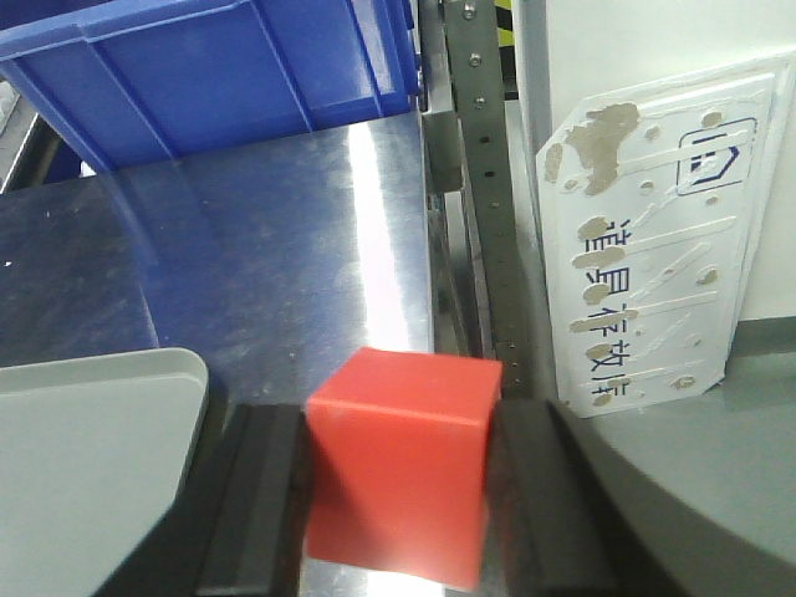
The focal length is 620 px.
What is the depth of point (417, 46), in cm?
60.2
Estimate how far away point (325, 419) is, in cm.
11.1
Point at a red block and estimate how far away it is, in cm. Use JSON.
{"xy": [399, 422], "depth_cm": 10.7}
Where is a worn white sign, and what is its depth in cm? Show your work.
Position in the image: (656, 173)
Opposite edges: (543, 249), (759, 226)
Size in pixels = sqrt((759 - 543)^2 + (249 - 226)^2) = 217 px
True size: about 30.4 cm
Distance = focal length * true size / size in pixels = 620 * 30.4 / 217 = 86.9 cm
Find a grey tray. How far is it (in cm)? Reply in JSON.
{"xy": [101, 429], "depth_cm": 36.4}
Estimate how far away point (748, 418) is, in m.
1.11
